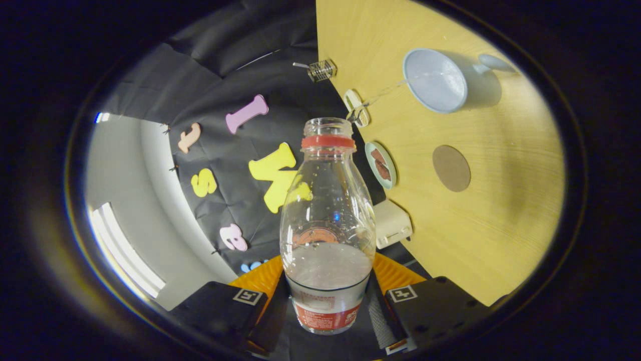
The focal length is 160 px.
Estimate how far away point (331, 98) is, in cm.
70.2
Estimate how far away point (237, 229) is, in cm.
93.5
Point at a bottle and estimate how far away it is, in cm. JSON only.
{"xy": [328, 232], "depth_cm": 8.2}
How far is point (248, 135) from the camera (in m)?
0.787
